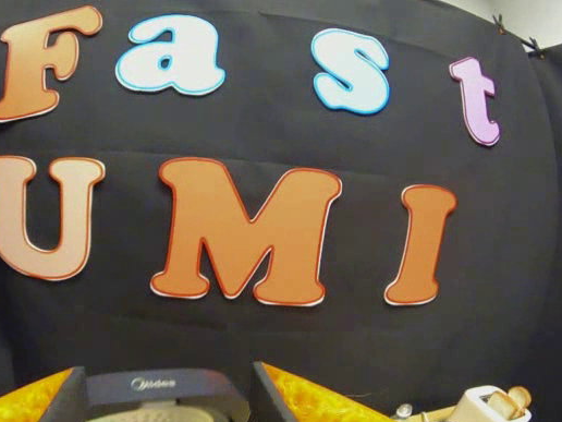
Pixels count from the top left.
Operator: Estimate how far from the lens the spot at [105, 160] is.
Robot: 64 centimetres
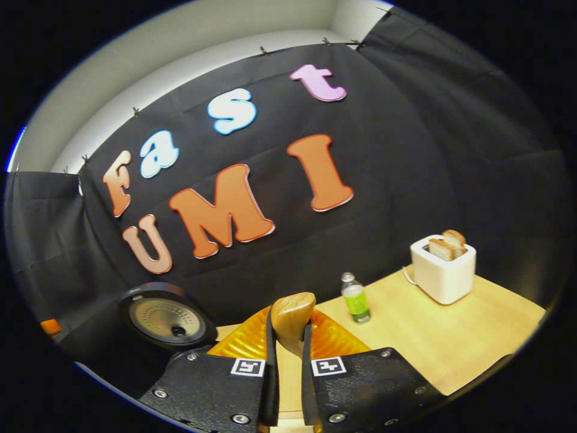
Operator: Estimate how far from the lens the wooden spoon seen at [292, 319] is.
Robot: 10 centimetres
